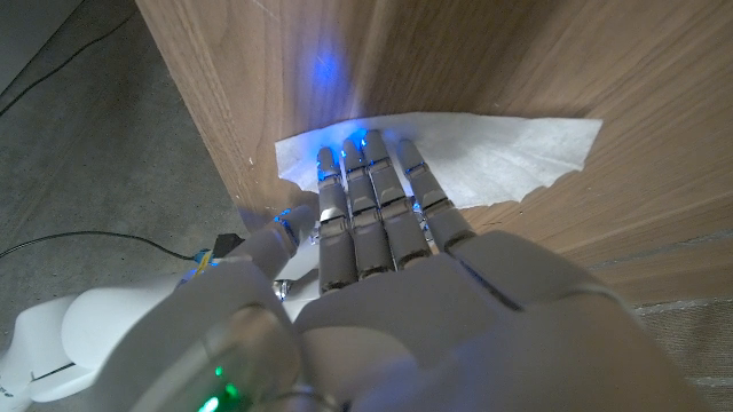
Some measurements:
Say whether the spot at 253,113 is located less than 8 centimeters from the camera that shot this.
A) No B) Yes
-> A)
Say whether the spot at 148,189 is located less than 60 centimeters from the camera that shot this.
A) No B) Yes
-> A)
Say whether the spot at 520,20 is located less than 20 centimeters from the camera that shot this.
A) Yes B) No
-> A)
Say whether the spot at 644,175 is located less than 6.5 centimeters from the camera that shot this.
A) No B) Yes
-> A)
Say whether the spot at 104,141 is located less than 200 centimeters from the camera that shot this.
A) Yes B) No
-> A)
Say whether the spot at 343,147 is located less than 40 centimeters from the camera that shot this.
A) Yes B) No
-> A)
